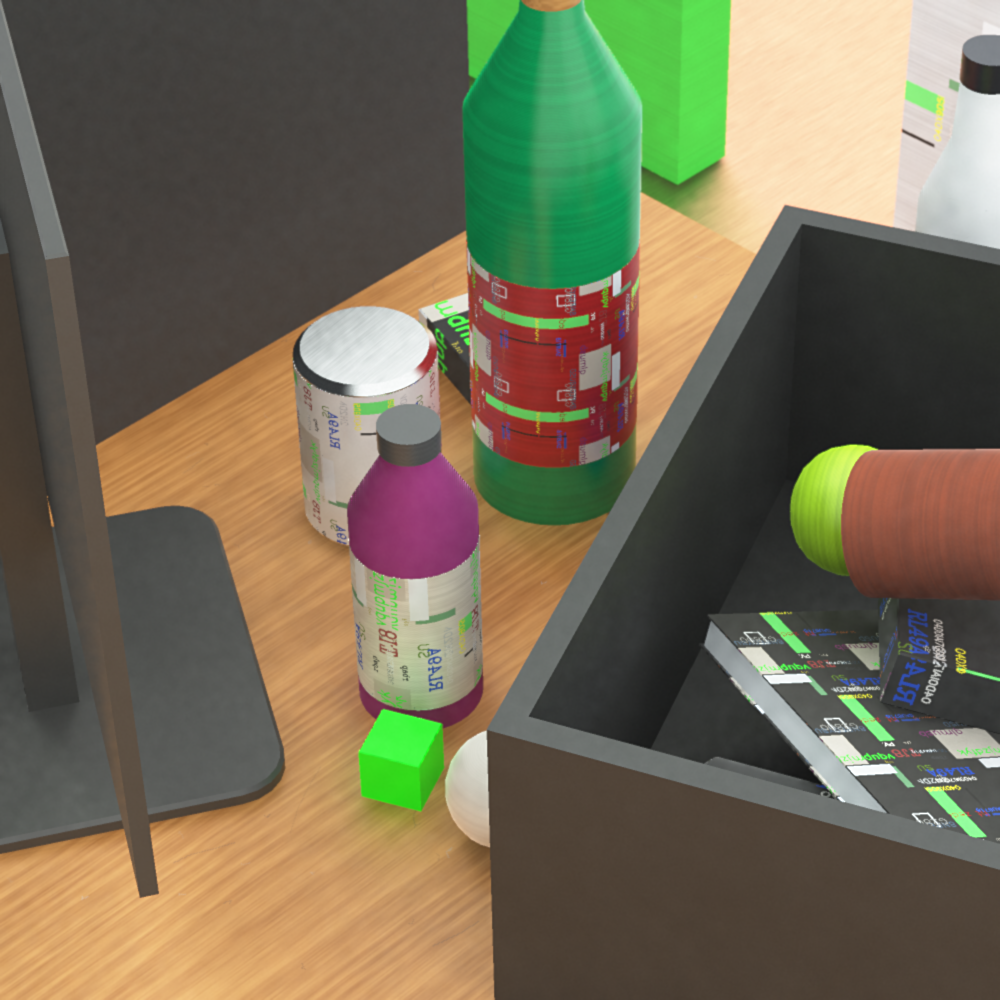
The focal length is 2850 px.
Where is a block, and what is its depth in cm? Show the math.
Position in the image: (401, 760)
Opposite edges: (390, 803), (411, 717)
Size in pixels = sqrt((411 - 390)^2 + (803 - 717)^2) = 89 px
Real size ≈ 4.2 cm
Distance = focal length * real size / size in pixels = 2850 * 4.2 / 89 = 134.5 cm
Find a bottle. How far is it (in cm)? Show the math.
Position in the image: (416, 575)
Opposite edges: (351, 568), (479, 563)
Size in pixels = sqrt((479 - 351)^2 + (568 - 563)^2) = 128 px
Real size ≈ 6.1 cm
Distance = focal length * real size / size in pixels = 2850 * 6.1 / 128 = 135.8 cm
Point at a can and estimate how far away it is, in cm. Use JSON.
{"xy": [350, 398], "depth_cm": 142.9}
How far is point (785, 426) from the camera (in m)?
1.499
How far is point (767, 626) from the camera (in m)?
1.339
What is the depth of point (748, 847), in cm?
114.0
